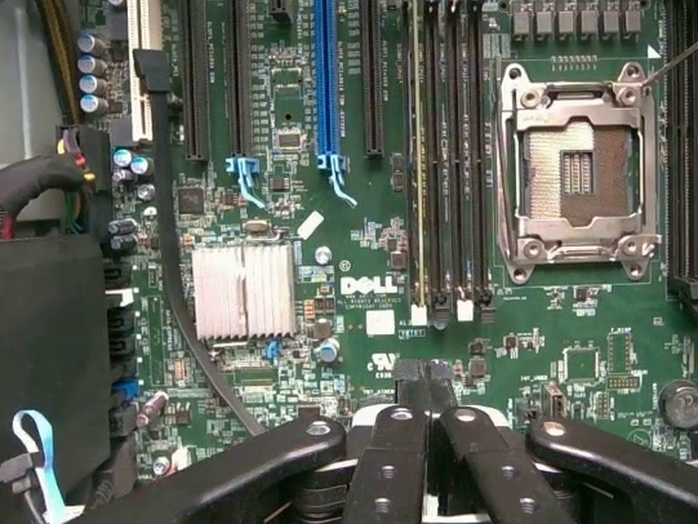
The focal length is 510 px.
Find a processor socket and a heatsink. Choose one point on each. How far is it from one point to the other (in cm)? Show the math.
Processor socket: pixel (574, 142), depth ≈ 23.8 cm
Heatsink: pixel (243, 284), depth ≈ 23.5 cm
Difference across the image ≈ 16.8 cm
Depth difference = 23.8 − 23.5 = 0.3 cm
Total distance = √(difference across the image² + depth difference²) = √(16.8² + 0.3²) = 16.8 cm
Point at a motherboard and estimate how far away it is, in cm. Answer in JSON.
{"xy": [431, 163], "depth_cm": 23.7}
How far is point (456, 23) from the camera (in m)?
0.235
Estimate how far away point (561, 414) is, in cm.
24.2
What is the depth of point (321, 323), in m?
0.242
